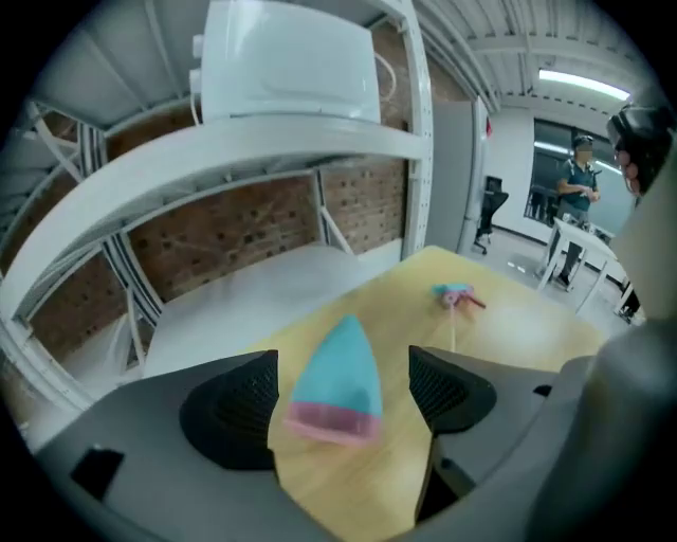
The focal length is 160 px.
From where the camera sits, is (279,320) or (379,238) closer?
(279,320)

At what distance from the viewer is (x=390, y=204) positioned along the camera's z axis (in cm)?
128.0

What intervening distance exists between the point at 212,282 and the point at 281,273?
37.2cm

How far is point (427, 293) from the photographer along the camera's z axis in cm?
31.3

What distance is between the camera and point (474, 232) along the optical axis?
3.671ft

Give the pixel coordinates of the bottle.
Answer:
[454, 297]

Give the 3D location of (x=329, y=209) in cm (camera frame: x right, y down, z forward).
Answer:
(-8.9, -38.6, 96.2)

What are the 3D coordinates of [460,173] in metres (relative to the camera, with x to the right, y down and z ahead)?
(0.787, -0.658, 0.837)

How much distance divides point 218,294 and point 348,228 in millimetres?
880

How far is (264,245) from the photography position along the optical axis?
0.802 metres

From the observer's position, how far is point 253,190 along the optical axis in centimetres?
65.6

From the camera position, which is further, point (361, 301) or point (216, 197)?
point (216, 197)

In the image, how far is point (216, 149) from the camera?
119 mm

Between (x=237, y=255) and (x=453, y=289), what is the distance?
2.925 feet

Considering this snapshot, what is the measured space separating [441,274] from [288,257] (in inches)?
26.35

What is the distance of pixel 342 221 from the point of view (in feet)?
3.473

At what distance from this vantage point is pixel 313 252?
2.623 feet

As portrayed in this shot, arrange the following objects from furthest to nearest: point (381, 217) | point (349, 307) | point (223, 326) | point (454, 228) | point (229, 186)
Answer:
point (381, 217) > point (454, 228) > point (229, 186) > point (223, 326) > point (349, 307)
